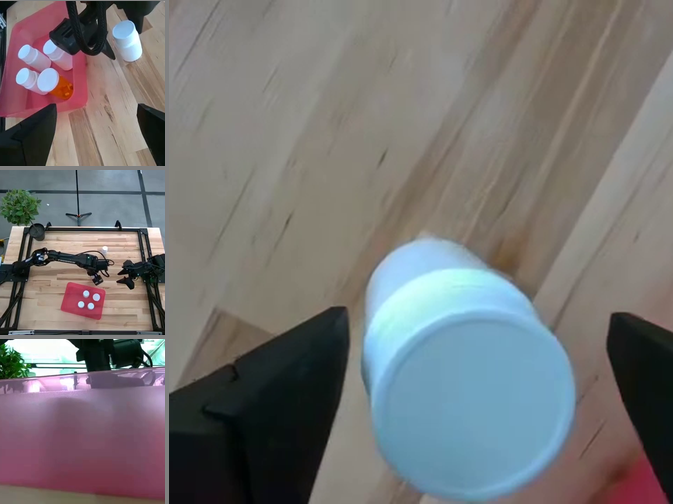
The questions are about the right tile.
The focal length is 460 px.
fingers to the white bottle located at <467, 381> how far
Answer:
about 1.4in
